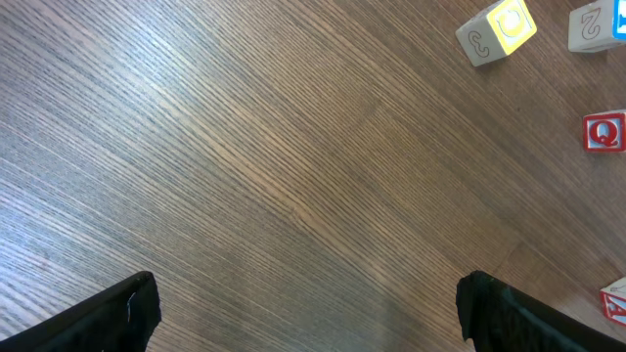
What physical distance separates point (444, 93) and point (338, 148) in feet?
0.293

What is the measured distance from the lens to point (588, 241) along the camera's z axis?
27.3 cm

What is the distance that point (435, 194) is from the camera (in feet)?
0.765

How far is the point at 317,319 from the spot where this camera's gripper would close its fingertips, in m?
0.139

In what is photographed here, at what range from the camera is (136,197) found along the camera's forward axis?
0.607 feet

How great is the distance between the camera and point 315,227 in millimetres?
213

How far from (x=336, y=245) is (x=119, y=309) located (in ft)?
0.509

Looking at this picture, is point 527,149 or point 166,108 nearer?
point 166,108

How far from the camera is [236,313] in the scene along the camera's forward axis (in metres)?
0.205

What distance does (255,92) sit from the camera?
0.197 meters

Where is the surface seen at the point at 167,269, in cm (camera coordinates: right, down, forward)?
(-8.9, 5.6, 19.2)

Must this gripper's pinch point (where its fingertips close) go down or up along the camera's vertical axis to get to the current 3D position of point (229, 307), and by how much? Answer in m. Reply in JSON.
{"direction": "down", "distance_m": 0.050}

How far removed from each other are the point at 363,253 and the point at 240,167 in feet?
0.339

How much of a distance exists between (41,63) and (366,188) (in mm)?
202

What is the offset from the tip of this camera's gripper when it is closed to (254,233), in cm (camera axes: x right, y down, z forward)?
(-3.7, 0.2, 10.8)

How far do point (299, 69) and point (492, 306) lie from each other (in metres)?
0.168

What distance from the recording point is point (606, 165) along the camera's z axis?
0.272 m

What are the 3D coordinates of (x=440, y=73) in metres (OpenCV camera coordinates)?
(0.091, -0.074, 0.227)

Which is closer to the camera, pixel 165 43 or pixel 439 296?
pixel 165 43

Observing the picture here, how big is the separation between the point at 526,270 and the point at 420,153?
0.141 m

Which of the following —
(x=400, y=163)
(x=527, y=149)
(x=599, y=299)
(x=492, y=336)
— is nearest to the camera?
(x=492, y=336)

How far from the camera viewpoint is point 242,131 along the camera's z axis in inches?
7.75

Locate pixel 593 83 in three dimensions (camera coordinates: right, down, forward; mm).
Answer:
(232, -78, 261)

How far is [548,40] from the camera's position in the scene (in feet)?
0.811

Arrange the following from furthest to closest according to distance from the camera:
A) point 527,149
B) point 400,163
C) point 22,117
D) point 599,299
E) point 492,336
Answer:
point 599,299
point 527,149
point 400,163
point 22,117
point 492,336

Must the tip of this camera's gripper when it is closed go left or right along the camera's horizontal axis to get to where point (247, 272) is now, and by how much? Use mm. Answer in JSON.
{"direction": "left", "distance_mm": 41}

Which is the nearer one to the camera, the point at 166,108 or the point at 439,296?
the point at 166,108
